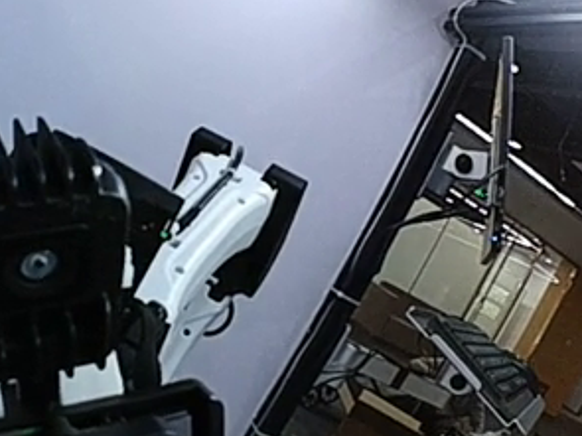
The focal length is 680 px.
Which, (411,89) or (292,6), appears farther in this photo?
(411,89)

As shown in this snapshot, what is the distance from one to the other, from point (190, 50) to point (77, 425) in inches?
23.65

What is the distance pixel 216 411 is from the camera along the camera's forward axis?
7.49 inches

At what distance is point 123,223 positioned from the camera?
0.133 meters

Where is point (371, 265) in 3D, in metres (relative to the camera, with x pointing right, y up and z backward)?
(0.100, -0.058, -0.833)

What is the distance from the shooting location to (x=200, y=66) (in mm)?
726

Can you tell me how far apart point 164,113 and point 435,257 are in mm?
5147

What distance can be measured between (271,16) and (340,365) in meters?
0.426

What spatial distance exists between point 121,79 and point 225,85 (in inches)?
4.57

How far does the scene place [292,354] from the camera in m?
0.836

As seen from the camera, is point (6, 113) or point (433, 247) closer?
point (6, 113)

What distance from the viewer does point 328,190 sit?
807 mm

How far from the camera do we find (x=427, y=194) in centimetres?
85.6

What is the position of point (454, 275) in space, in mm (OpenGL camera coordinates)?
(1406, -477, -5688)

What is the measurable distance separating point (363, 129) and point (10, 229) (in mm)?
714

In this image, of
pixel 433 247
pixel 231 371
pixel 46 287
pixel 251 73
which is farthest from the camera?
pixel 433 247

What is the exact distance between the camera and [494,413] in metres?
0.685

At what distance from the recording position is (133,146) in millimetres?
719

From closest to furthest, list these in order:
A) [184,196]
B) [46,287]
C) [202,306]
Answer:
[46,287] < [184,196] < [202,306]

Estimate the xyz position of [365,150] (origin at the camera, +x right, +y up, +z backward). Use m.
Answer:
(0.091, 0.080, -0.813)

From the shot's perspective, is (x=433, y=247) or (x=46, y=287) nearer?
(x=46, y=287)

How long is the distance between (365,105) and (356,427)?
10.480 feet

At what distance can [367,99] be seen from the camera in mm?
801
